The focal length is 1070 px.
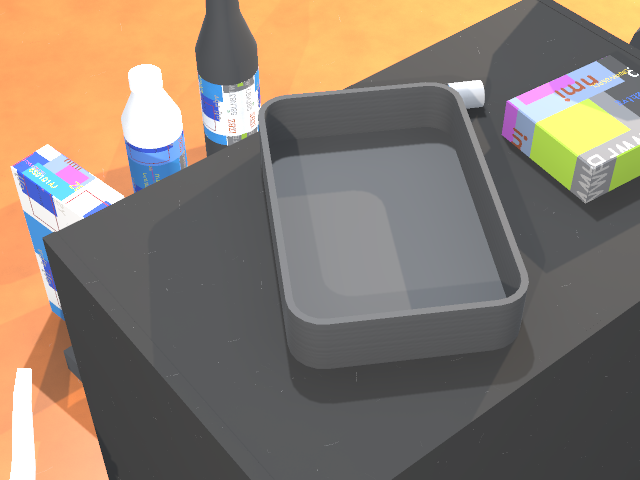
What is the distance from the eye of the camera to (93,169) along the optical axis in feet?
3.651

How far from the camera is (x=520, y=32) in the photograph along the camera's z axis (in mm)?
791

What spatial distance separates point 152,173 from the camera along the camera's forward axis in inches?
39.75

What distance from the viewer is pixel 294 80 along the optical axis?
1.218 meters

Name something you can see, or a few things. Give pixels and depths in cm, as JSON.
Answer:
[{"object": "tray", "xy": [386, 227], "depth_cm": 64.3}]

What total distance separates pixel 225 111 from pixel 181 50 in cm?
24.7

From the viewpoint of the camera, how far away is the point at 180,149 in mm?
1010

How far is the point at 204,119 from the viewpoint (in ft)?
3.519

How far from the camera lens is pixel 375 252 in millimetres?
629

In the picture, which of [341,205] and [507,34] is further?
[507,34]

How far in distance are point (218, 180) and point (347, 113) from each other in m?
0.095

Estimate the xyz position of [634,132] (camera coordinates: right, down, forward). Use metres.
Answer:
(0.196, -0.067, 0.663)

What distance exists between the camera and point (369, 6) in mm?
1323

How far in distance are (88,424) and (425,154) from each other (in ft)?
1.273

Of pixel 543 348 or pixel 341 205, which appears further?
pixel 341 205

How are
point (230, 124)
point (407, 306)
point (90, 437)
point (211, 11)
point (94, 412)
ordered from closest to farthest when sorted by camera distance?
point (407, 306) → point (94, 412) → point (90, 437) → point (211, 11) → point (230, 124)

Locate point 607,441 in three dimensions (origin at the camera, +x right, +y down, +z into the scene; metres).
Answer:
(0.194, 0.136, 0.720)
